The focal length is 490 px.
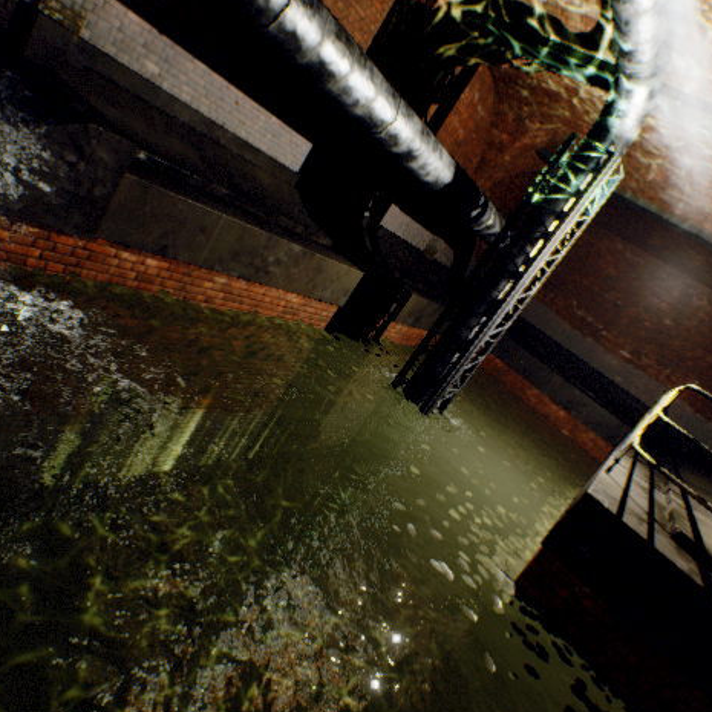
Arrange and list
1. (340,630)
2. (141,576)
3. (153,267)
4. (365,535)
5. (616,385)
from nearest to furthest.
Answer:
(153,267)
(141,576)
(340,630)
(365,535)
(616,385)

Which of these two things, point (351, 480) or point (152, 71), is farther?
point (351, 480)

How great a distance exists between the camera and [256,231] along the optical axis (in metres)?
6.11

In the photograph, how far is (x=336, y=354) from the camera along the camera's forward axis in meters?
9.43

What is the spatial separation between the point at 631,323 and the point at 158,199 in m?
14.7

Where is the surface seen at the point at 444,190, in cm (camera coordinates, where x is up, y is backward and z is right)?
(261, -775, 142)

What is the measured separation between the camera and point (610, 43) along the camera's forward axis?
6563 millimetres

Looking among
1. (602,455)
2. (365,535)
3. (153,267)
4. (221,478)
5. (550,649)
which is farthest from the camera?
(602,455)

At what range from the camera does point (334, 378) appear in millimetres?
10004

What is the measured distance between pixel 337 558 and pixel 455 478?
6424mm

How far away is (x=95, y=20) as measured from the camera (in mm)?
5727

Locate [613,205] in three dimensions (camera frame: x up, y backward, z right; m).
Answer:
(4.34, -13.97, 7.47)

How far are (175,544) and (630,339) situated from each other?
14.1 m

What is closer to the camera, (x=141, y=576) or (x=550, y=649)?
(x=550, y=649)

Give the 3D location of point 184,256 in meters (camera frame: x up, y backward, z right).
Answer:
(1.12, -5.62, -1.92)

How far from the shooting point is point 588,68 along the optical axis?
702cm

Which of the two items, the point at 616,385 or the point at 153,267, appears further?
the point at 616,385

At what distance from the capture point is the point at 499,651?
190 inches

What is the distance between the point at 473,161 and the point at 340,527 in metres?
9.71

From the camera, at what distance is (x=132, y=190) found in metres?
4.76

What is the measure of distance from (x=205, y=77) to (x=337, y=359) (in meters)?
5.04

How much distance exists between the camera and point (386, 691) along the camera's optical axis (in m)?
7.01

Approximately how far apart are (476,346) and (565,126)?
661 cm
